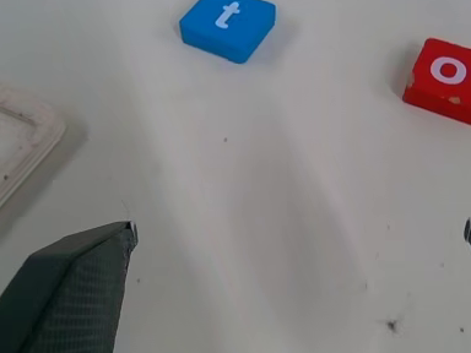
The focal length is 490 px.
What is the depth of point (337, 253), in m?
0.162
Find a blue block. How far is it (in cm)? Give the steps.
Position in the image: (228, 22)
Opposite edges: (191, 8), (264, 37)
Apparent size = √((264 - 191)² + (37 - 8)²) = 79 px
Physical size ≈ 3.4 cm
Depth = focal length · physical size / apparent size = 490 · 3.4 / 79 = 21.1 cm
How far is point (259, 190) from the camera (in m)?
0.174
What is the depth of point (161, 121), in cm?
19.0
